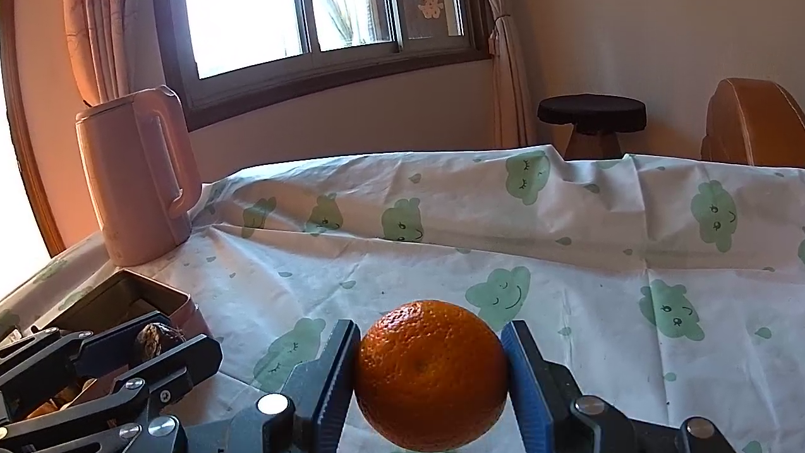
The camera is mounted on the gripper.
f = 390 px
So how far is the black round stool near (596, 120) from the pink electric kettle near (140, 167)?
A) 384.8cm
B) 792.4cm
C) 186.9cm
C) 186.9cm
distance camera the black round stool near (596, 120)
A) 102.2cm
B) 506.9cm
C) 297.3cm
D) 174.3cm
D) 174.3cm
